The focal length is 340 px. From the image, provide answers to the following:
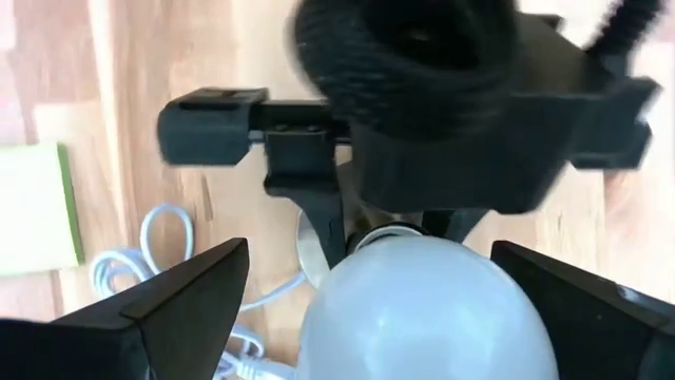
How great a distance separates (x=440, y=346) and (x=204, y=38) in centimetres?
21.3

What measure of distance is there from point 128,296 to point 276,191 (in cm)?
7.0

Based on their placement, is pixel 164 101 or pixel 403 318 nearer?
pixel 403 318

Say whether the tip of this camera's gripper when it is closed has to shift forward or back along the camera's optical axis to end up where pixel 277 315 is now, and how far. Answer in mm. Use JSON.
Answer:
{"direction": "forward", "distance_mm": 107}

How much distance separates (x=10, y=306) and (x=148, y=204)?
112 millimetres

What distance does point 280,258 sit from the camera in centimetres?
21.4

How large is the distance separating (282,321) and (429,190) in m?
0.17

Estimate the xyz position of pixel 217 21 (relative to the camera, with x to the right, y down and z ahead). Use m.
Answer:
(-0.074, -0.103, 0.205)

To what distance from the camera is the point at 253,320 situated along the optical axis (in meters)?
0.22

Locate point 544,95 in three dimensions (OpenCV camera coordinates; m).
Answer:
(0.041, -0.019, 0.067)

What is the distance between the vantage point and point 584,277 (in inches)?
3.05

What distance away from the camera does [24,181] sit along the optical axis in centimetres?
21.0

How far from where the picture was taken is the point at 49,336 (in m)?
0.04

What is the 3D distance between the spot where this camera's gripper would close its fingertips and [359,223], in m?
0.07

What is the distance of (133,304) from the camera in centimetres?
6.2

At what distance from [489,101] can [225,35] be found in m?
0.19

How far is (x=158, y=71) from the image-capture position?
208 mm

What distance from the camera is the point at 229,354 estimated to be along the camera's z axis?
21.1cm

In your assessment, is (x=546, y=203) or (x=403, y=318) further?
(x=546, y=203)

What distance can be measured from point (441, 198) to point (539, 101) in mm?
30

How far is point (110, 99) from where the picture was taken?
0.21 metres

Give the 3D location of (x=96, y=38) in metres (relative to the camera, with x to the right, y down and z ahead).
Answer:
(-0.150, -0.094, 0.207)

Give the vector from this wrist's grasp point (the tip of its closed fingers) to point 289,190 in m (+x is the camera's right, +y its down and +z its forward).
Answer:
(-0.030, -0.019, 0.021)

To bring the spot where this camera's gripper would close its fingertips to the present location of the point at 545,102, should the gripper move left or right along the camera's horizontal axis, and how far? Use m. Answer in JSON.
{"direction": "right", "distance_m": 0.031}
